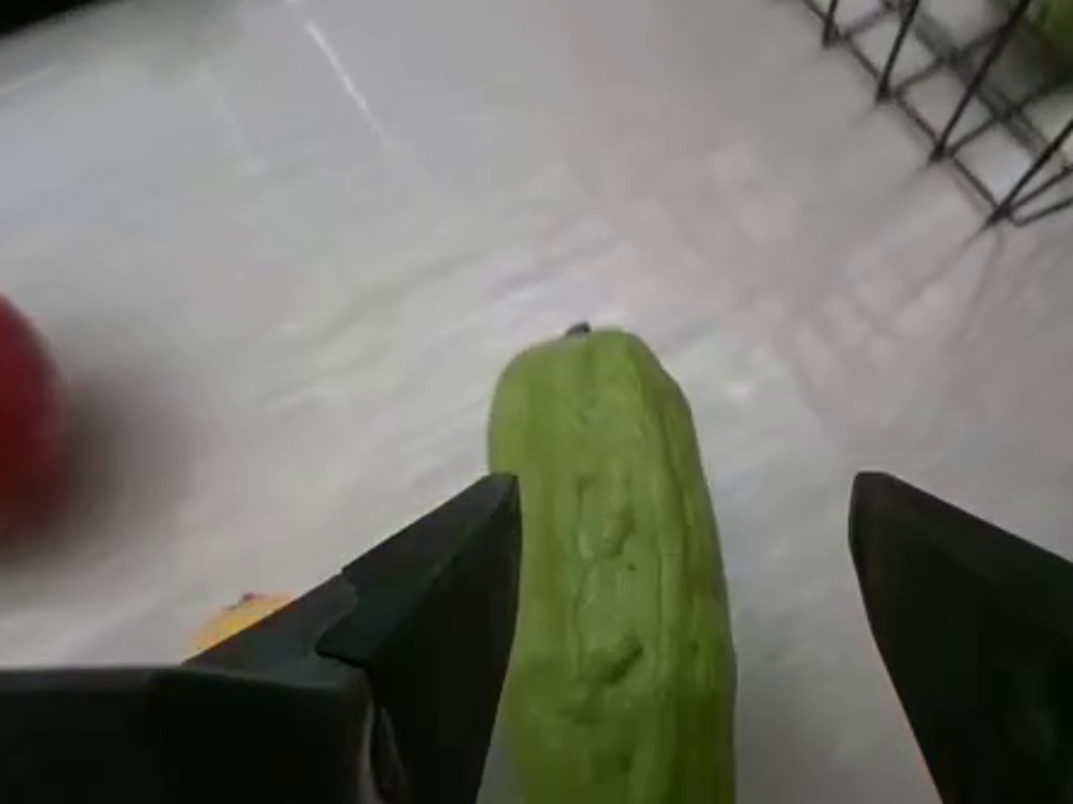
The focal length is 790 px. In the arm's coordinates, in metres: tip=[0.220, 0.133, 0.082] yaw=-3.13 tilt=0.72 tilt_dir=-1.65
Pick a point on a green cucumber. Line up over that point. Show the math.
Green cucumber: at (612, 566)
Spot straight below the gripper: (655, 551)
Offset right in the picture ≈ -0.007 m
Offset up in the picture ≈ -0.002 m
Picture right, in the arm's axes = (cos(yaw), sin(yaw)) = (cos(-3.13), sin(-3.13)) = (-1.000, -0.012)
Picture up, in the arm's axes = (-sin(yaw), cos(yaw)) = (0.012, -1.000)
Move = offset right × picture right + offset up × picture up = -0.007 × (-1.000, -0.012) + (-0.002) × (0.012, -1.000) = (0.007, 0.002) m
Target = tip + move = (0.220, 0.133) + (0.007, 0.002) = (0.227, 0.135) m
Distance to move = √(0.007² + 0.002²) = 0.007 m
Lined up before the move (within 0.02 m)? 0.007 < 0.02, so yes
